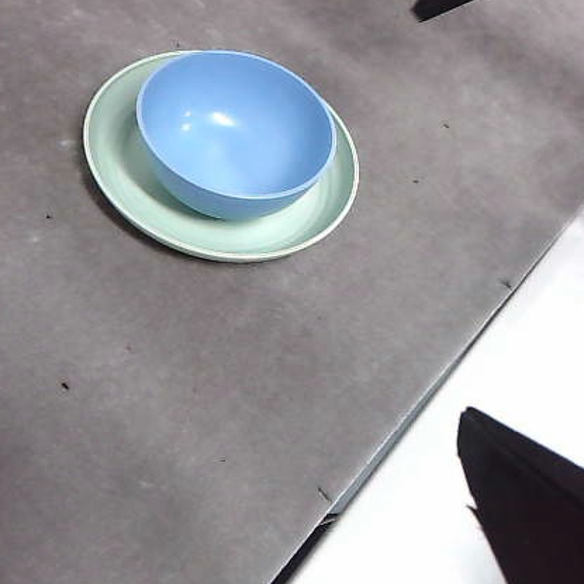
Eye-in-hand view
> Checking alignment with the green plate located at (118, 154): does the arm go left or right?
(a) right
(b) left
b
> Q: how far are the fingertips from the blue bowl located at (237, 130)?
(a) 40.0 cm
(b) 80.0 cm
a
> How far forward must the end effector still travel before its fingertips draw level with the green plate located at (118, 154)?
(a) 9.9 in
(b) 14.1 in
b
